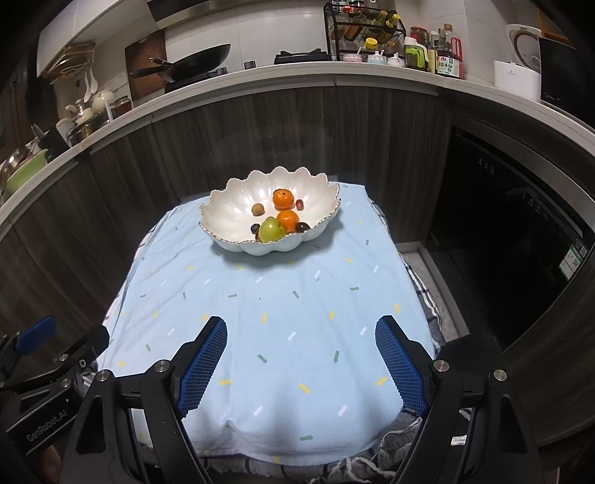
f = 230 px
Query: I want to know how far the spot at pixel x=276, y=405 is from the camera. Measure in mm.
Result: 225 mm or so.
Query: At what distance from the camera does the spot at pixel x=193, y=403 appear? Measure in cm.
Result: I'd estimate 6.8 cm.
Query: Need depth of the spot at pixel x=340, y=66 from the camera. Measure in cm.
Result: Looks like 46.7 cm.
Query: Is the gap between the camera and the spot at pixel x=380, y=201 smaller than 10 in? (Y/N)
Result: N
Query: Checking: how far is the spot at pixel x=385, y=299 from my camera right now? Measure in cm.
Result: Close to 31.6 cm.
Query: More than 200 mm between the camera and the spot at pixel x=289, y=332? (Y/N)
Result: Y
